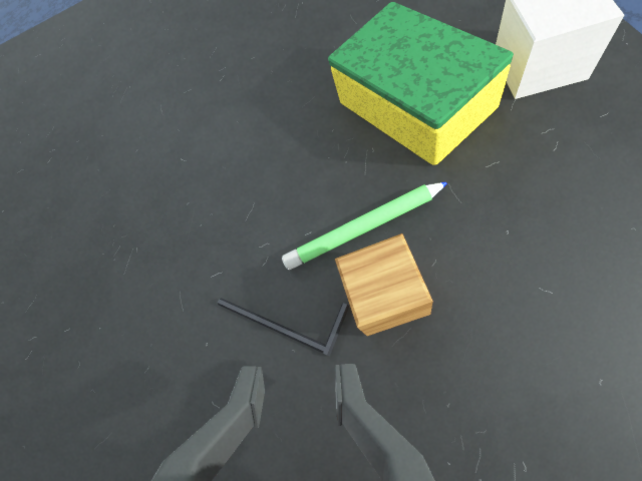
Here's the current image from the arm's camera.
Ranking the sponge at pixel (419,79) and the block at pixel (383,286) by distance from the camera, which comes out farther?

the sponge

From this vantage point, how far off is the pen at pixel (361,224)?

18.8 centimeters

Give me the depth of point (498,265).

17.0 centimeters

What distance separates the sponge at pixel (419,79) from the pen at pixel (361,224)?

8.4 centimeters

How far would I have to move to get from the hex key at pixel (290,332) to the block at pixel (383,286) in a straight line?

6.3 centimeters

